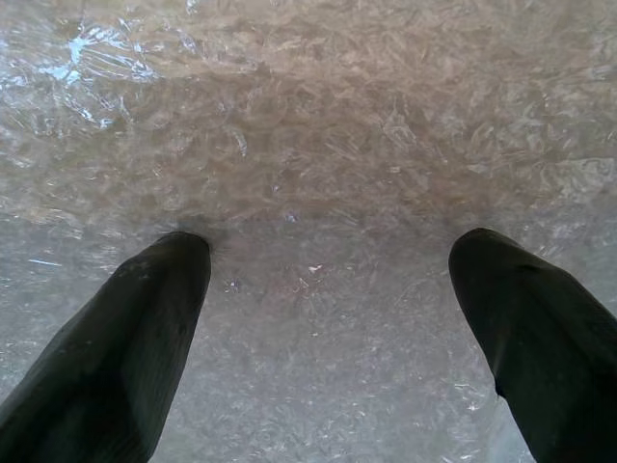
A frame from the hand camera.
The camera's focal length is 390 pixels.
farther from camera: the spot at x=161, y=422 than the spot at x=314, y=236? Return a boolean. false
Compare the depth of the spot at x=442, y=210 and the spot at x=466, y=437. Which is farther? the spot at x=466, y=437
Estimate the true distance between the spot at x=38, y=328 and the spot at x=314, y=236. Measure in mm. approx. 85 mm
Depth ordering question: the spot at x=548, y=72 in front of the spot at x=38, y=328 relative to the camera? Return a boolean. true
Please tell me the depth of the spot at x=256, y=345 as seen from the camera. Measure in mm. approx. 126 mm
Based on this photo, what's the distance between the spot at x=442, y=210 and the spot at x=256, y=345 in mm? approx. 71 mm
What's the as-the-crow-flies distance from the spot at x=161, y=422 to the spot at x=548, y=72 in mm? approx. 103 mm
